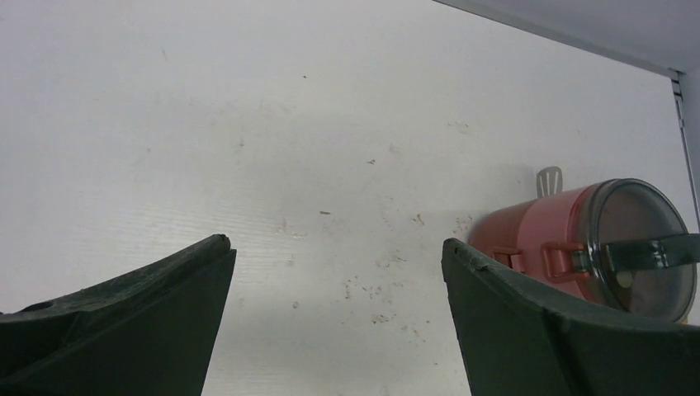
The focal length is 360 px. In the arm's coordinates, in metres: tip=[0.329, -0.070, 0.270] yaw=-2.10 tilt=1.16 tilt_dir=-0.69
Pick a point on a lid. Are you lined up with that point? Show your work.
Lid: at (635, 227)
Going straight down, the gripper lands at: (263, 271)
Gap right in the picture ≈ 0.321 m
Gap up in the picture ≈ 0.042 m
Picture right, in the arm's axes = (cos(yaw), sin(yaw)) = (cos(-2.10), sin(-2.10)) = (-0.505, -0.863)
Picture up, in the arm's axes = (-sin(yaw), cos(yaw)) = (0.863, -0.505)
Move = gap right × picture right + gap up × picture up = 0.321 × (-0.505, -0.863) + 0.042 × (0.863, -0.505) = (-0.126, -0.298) m
Target = tip + move = (0.329, -0.070) + (-0.126, -0.298) = (0.203, -0.368) m
Length of the move = √((-0.126)² + (-0.298)²) = 0.324 m
Lined up (within 0.02 m)? 0.324 ≥ 0.02, so no
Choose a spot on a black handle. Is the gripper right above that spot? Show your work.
Black handle: at (642, 255)
Going straight down, the gripper lands at: (263, 271)
Gap right in the picture ≈ 0.293 m
Gap up in the picture ≈ 0.012 m
Picture right, in the arm's axes = (cos(yaw), sin(yaw)) = (cos(-2.10), sin(-2.10)) = (-0.505, -0.863)
Picture up, in the arm's axes = (-sin(yaw), cos(yaw)) = (0.863, -0.505)
Move = gap right × picture right + gap up × picture up = 0.293 × (-0.505, -0.863) + 0.012 × (0.863, -0.505) = (-0.138, -0.259) m
Target = tip + move = (0.329, -0.070) + (-0.138, -0.259) = (0.191, -0.329) m
Length of the move = √((-0.138)² + (-0.259)²) = 0.293 m
Lined up (within 0.02 m)? 0.293 ≥ 0.02, so no
